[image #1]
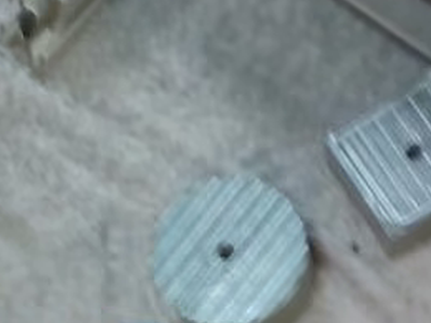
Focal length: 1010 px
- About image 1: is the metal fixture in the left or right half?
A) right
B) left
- A
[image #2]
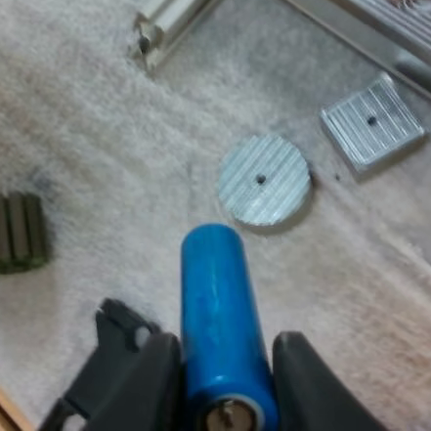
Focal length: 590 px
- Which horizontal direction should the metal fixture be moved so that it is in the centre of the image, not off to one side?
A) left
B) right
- A
